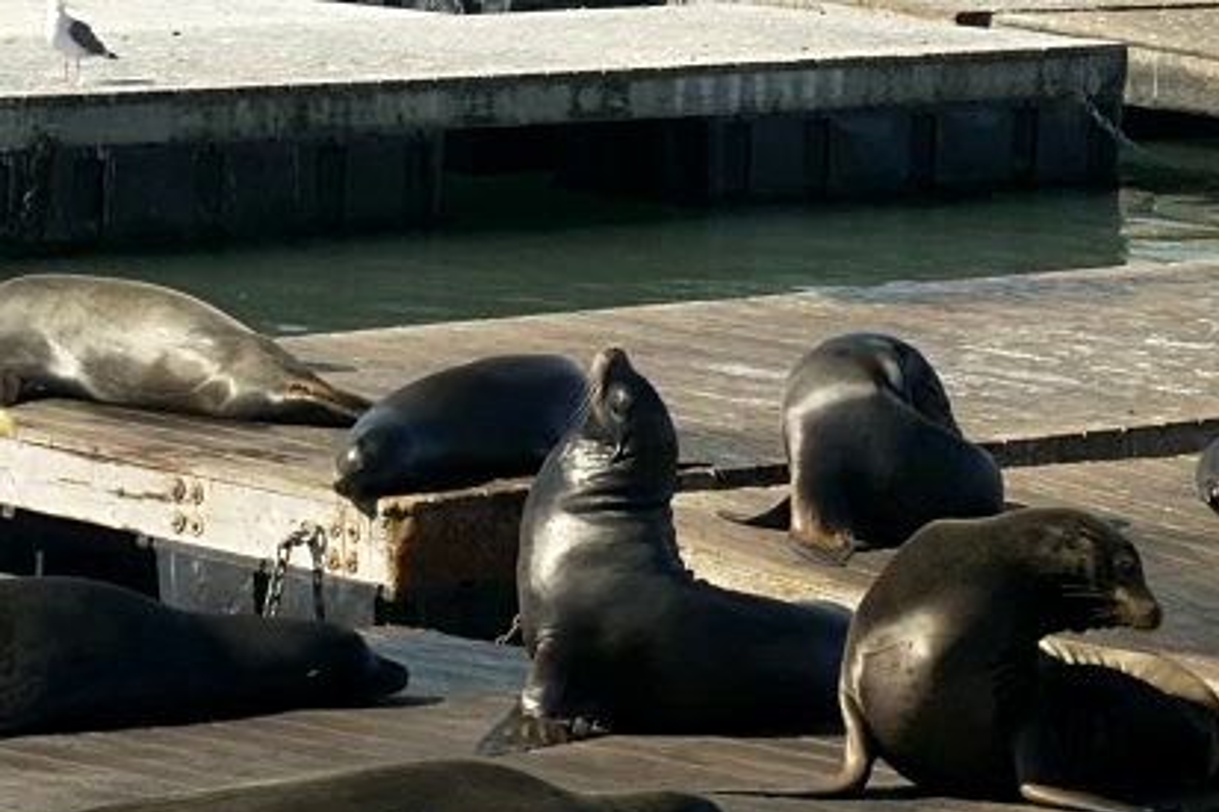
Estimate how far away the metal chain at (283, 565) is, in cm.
1334.9
